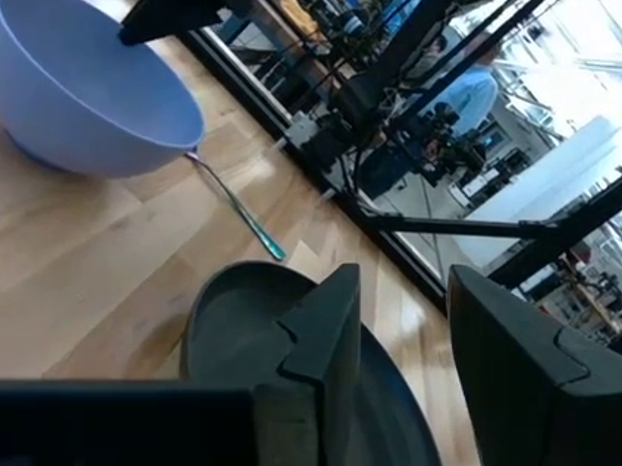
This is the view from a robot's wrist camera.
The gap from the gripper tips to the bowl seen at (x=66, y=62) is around 14.4 inches.
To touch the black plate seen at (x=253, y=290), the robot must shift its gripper 4.1 inches to the left, 5.6 inches down and 9.6 inches forward.
